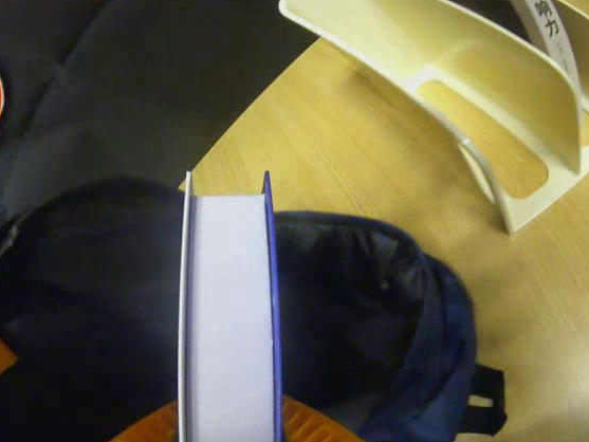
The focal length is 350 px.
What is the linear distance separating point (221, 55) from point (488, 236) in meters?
0.45

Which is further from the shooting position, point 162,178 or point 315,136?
point 162,178

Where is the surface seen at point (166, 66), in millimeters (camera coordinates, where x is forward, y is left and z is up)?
(427, 171, 266)

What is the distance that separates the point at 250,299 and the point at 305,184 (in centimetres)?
32.9

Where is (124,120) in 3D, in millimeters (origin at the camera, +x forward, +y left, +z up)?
(472, 260, 192)

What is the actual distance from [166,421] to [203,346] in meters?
0.04

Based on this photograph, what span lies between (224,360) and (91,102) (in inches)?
19.13

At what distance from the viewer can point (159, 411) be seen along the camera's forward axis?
104 millimetres

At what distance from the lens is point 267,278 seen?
125 millimetres

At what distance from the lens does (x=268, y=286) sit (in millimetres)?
124

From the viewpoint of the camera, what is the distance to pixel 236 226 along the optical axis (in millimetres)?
134

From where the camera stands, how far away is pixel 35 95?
351 millimetres

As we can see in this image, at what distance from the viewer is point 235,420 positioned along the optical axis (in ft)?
0.31

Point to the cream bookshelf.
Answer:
(488, 78)

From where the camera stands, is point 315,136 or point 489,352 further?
point 315,136

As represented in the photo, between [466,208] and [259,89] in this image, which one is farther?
[259,89]

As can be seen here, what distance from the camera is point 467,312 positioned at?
0.24 metres

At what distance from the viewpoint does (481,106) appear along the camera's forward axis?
288 mm
